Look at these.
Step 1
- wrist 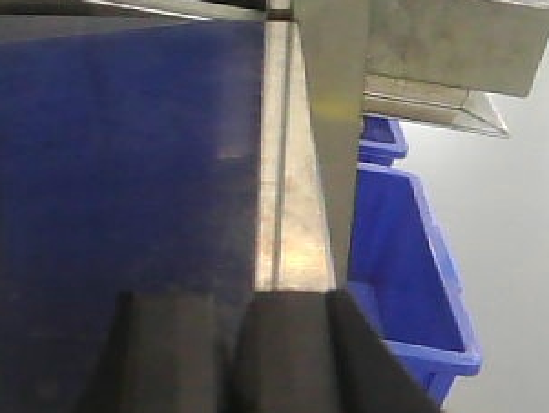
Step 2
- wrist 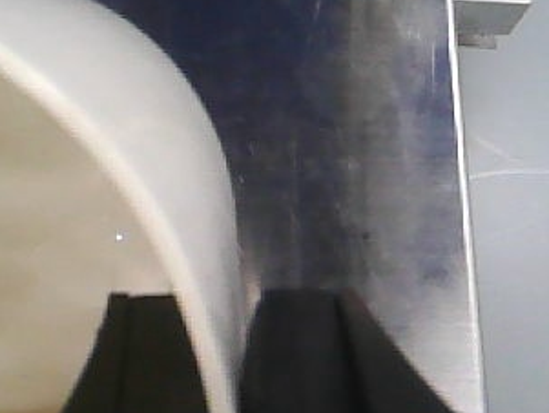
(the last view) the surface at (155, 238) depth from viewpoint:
9.2 cm
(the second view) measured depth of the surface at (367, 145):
29.4 cm
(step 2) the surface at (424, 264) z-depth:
28.4 cm
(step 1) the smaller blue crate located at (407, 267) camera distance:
121.1 cm
